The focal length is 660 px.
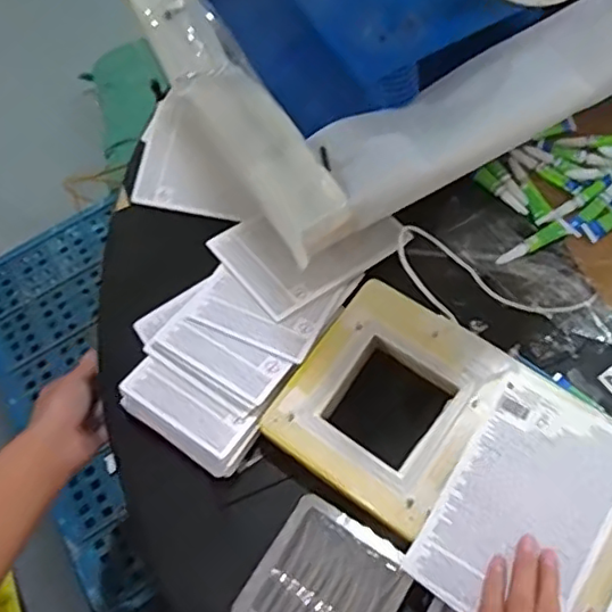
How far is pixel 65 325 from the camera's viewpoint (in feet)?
3.42

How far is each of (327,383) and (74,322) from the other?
2.012ft

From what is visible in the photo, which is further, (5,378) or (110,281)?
(5,378)

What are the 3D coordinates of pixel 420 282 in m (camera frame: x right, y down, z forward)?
(0.109, -0.022, 0.617)

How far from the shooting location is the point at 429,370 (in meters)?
0.56

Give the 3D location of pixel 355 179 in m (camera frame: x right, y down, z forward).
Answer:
(0.043, -0.110, 0.565)

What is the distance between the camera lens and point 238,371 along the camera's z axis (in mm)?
573

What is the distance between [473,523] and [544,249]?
10.71 inches

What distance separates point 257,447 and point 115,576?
40.9cm

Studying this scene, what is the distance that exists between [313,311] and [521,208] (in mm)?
234

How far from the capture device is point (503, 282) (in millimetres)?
614

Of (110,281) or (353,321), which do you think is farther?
(110,281)

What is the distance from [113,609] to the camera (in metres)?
0.86

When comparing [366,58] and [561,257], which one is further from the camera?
[561,257]

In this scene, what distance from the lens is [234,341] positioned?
0.58m

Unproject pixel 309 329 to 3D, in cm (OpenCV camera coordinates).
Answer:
(0.4, 2.0, 58.7)

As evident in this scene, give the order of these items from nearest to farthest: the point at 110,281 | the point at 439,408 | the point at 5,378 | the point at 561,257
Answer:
the point at 439,408 → the point at 561,257 → the point at 110,281 → the point at 5,378

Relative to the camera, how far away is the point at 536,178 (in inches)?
25.26

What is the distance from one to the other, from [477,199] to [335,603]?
1.278 feet

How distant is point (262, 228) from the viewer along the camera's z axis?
2.120 ft

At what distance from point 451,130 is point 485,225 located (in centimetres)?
11.3

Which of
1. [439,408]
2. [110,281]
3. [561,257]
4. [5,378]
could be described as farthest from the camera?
[5,378]

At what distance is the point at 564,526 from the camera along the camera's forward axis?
1.566ft
